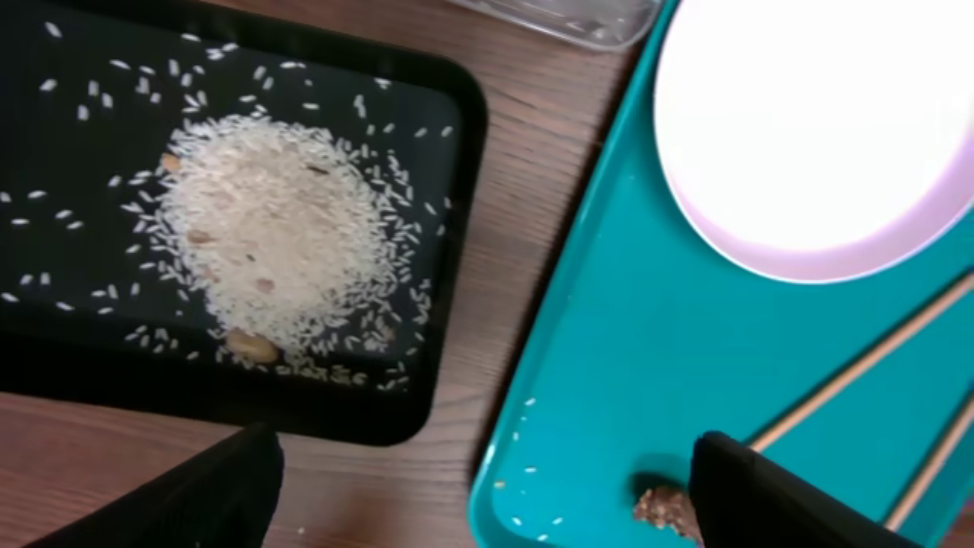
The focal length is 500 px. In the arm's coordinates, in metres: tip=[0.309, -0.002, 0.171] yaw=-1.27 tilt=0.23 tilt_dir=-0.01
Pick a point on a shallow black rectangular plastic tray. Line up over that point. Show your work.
Shallow black rectangular plastic tray: pixel (69, 360)
Going straight down, the gripper lands at: (463, 262)
Offset right in the image ≈ -0.209 m
Offset up in the image ≈ -0.052 m
Image right, in the arm's axes = (cos(yaw), sin(yaw)) = (cos(-1.27), sin(-1.27)) = (0.296, -0.955)
Image up, in the arm's axes = (-sin(yaw), cos(yaw)) = (0.955, 0.296)
Move = offset right × image right + offset up × image up = -0.209 × (0.296, -0.955) + (-0.052) × (0.955, 0.296) = (-0.112, 0.184) m
New position = tip + move = (0.309, -0.002) + (-0.112, 0.184) = (0.197, 0.182) m
Length of the move = √((-0.112)² + 0.184²) = 0.215 m
Lined up before moving (within 0.02 m)? 0.215 ≥ 0.02, so no
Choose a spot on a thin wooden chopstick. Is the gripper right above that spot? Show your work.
Thin wooden chopstick: pixel (907, 329)
Going straight down, the gripper lands at: (463, 262)
Offset right in the image ≈ 0.263 m
Offset up in the image ≈ -0.041 m
Image right, in the arm's axes = (cos(yaw), sin(yaw)) = (cos(-1.27), sin(-1.27)) = (0.296, -0.955)
Image up, in the arm's axes = (-sin(yaw), cos(yaw)) = (0.955, 0.296)
Move = offset right × image right + offset up × image up = 0.263 × (0.296, -0.955) + (-0.041) × (0.955, 0.296) = (0.039, -0.263) m
New position = tip + move = (0.309, -0.002) + (0.039, -0.263) = (0.348, -0.265) m
Length of the move = √(0.039² + (-0.263)²) = 0.266 m
Lined up (within 0.02 m)? 0.266 ≥ 0.02, so no
